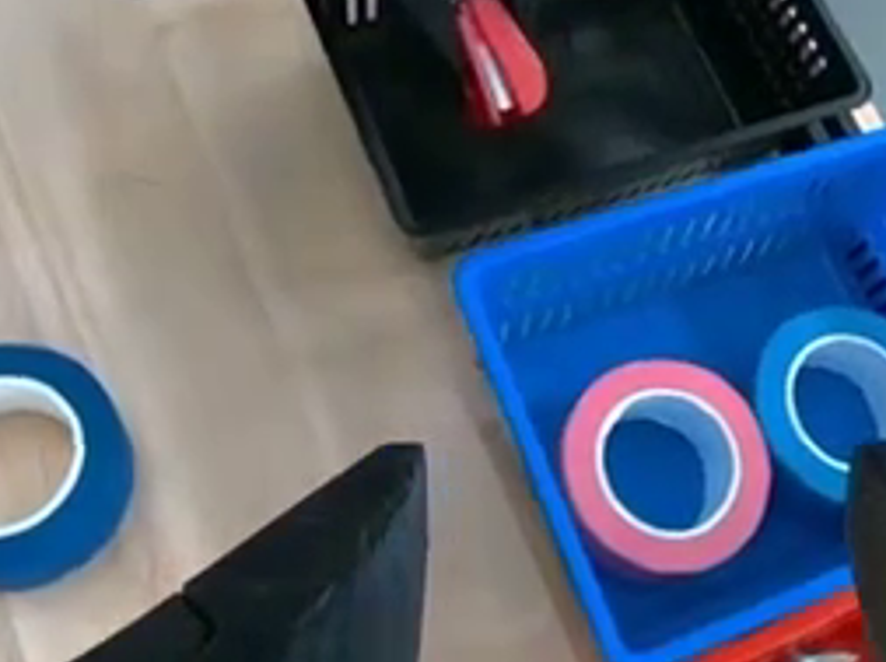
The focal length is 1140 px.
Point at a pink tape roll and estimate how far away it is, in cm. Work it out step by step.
Location: (670, 394)
Endpoints: (665, 362), (665, 572)
Size in the image = 572 - 362 = 210 px
True size: about 5.9 cm
Distance = focal length * true size / size in the image = 1140 * 5.9 / 210 = 32.0 cm
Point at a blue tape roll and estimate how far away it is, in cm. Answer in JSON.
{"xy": [1, 380], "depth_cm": 29.6}
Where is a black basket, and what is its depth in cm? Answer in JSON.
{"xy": [684, 33], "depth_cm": 40.5}
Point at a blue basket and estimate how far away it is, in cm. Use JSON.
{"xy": [677, 274], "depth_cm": 35.4}
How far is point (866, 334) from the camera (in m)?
0.343
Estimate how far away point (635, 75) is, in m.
0.396
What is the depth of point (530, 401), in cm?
34.2
